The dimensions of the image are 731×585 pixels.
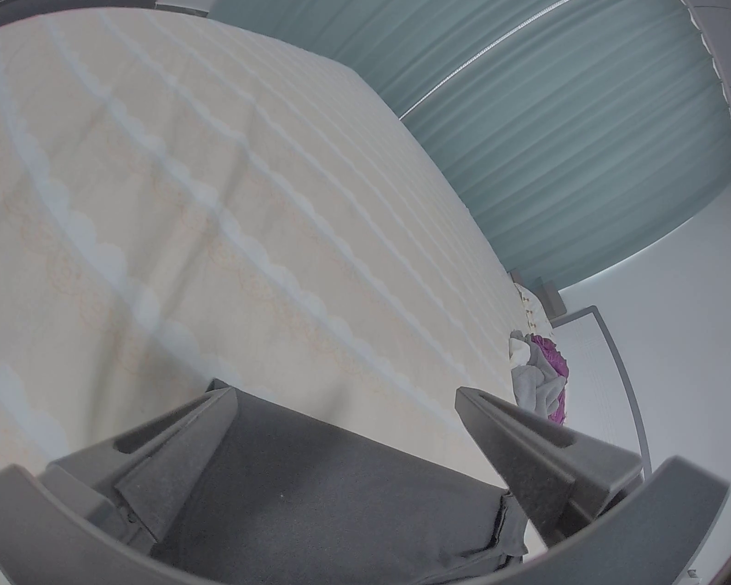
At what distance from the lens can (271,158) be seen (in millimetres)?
199

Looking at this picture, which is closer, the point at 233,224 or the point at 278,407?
the point at 278,407

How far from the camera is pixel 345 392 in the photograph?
0.537 feet

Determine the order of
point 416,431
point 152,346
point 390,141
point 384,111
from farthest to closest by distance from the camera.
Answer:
1. point 384,111
2. point 390,141
3. point 416,431
4. point 152,346

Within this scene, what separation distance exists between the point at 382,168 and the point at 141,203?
0.398 metres

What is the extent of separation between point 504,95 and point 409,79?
0.531 metres

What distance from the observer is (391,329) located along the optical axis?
0.234m

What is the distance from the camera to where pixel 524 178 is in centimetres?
121.5

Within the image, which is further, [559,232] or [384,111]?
[559,232]

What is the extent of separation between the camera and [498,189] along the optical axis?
130.4 cm

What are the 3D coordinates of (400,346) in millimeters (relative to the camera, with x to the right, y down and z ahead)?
(34, 54, 233)

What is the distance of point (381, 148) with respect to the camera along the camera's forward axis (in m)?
0.477

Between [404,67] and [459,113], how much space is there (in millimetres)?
398

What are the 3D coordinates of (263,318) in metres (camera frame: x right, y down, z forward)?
(-0.063, 0.017, 0.141)

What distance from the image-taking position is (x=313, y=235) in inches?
7.93

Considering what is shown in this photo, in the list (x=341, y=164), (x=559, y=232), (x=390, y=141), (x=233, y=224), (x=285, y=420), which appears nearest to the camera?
(x=285, y=420)

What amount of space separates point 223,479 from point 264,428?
0.102ft

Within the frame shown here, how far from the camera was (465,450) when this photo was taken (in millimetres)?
248

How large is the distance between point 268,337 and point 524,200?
169.0 centimetres

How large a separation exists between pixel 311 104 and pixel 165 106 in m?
0.263

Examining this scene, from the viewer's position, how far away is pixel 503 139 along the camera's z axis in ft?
3.638

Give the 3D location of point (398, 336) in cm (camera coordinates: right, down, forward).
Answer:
(3.3, 4.4, 23.7)

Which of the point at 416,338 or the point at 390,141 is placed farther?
the point at 390,141
